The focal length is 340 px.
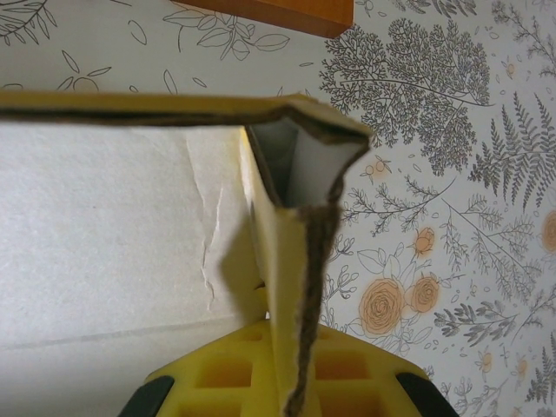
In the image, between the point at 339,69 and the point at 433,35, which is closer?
the point at 339,69

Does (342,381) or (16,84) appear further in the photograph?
(16,84)

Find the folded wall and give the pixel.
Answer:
(295, 261)

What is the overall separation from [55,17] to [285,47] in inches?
4.11

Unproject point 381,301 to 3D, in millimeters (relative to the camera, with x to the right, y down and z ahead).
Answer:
(67, 62, 225)

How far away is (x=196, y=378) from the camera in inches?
2.47

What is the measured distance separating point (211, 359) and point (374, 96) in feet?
0.615

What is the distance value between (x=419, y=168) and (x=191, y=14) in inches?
6.62

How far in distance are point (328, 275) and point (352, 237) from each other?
28mm

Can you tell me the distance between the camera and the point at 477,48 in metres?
0.251

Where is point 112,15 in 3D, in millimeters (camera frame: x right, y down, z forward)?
(-72, -83, 144)

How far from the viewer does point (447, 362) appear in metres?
0.261

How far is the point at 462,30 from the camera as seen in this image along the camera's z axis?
9.54 inches

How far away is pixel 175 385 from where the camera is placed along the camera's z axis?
0.061m

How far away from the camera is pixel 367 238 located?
216mm

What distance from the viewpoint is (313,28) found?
0.181 meters

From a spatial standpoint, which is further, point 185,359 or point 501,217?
point 501,217

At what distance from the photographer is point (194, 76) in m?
0.161
